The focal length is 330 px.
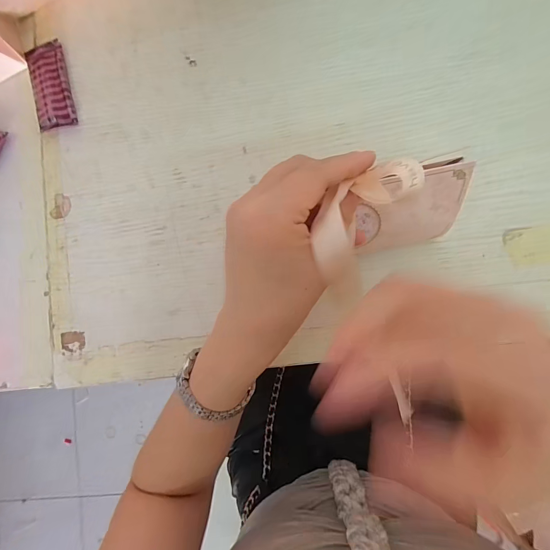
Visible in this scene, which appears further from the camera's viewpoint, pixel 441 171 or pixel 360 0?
pixel 360 0

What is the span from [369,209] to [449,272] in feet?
0.362

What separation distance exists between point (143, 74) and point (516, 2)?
0.360 meters

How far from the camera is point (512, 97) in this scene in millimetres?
297

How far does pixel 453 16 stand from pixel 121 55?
0.329m

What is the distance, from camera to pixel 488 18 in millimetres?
307

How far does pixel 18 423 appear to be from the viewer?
1.059 meters

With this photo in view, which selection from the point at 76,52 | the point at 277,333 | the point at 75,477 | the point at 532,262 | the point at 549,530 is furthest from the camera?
the point at 75,477

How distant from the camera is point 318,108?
1.032 ft

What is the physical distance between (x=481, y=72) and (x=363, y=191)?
222 millimetres

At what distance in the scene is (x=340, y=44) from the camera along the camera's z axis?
316 millimetres

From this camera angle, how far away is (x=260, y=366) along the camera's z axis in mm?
203

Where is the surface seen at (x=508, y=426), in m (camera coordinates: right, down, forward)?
(0.079, 0.052, 0.111)

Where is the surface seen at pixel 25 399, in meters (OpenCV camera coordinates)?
(-0.812, 0.406, 1.042)

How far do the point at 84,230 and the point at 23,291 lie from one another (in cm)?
9.2

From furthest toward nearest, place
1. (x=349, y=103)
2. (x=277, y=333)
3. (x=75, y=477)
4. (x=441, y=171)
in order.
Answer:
(x=75, y=477) → (x=349, y=103) → (x=441, y=171) → (x=277, y=333)

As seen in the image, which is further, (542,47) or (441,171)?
(542,47)

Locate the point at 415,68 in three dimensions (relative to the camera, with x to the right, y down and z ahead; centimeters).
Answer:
(13.1, -19.3, 30.9)

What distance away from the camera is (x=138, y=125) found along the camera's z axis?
334mm

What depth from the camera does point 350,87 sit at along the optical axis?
31.3 centimetres

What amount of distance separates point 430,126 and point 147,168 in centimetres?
27.4

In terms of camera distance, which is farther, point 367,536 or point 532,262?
point 532,262

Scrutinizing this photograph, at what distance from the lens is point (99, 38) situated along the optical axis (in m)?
0.345
